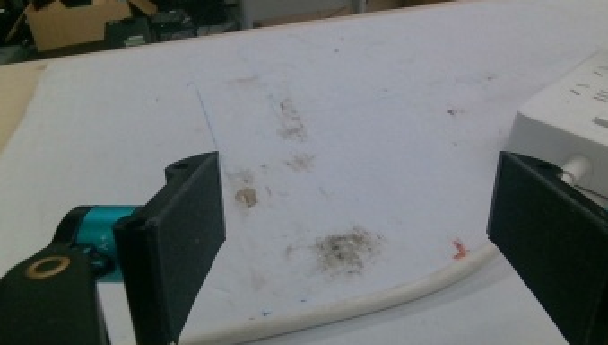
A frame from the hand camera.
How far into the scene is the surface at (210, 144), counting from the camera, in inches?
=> approximately 10.5 in
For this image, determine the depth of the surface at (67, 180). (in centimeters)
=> approximately 24.2 cm
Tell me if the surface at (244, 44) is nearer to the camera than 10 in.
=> no
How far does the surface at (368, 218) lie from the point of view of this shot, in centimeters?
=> approximately 20.3 cm
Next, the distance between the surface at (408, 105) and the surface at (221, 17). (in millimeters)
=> approximately 2639 mm
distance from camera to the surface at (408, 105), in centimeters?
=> approximately 29.8 cm
